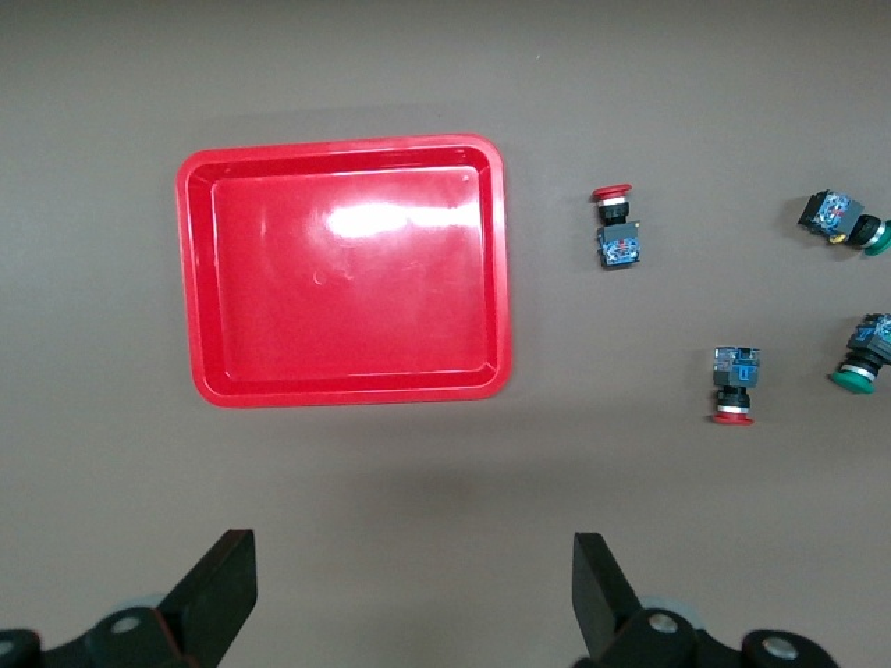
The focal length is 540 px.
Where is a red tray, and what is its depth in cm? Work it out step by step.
Position in the image: (344, 263)
Edges: (183, 279), (506, 265)
Size in the image = √((506 - 183)² + (279 - 265)²) = 323 px
Physical size ≈ 32.9 cm
Distance from the camera = focal length × physical size / size in the image = 540 × 32.9 / 323 = 55.0 cm
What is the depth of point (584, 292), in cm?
56.2
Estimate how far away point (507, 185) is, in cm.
55.4
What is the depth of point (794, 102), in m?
0.535
